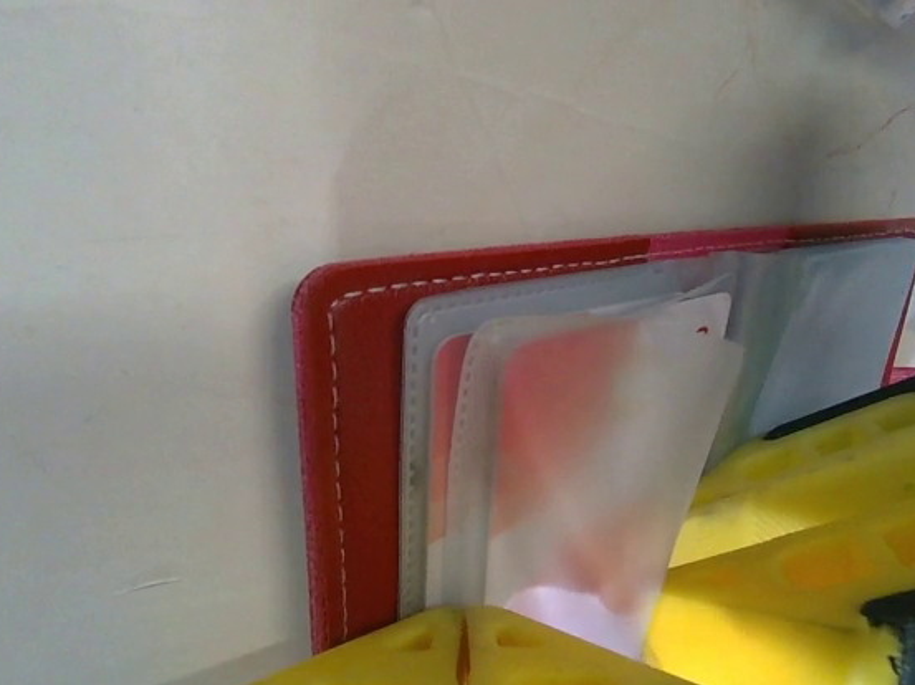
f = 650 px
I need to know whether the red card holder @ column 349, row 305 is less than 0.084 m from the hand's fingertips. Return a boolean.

True

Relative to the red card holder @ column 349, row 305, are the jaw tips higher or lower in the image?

Lower

